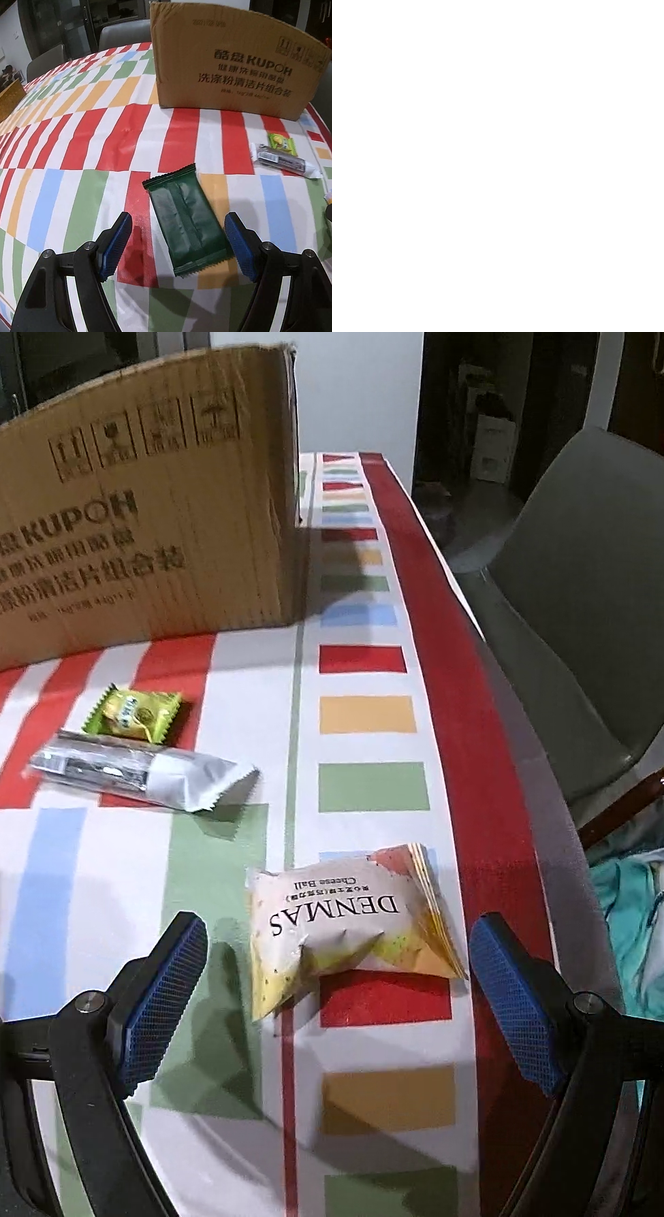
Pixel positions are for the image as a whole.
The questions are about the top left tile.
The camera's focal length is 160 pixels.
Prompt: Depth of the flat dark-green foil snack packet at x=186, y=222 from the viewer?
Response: Somewhere near 12.2 centimeters.

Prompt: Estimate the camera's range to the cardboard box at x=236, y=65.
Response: About 14.1 centimeters.

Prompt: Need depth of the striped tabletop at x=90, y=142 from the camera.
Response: Looks like 19.4 centimeters.

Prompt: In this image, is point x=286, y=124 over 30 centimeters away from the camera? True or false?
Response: False.

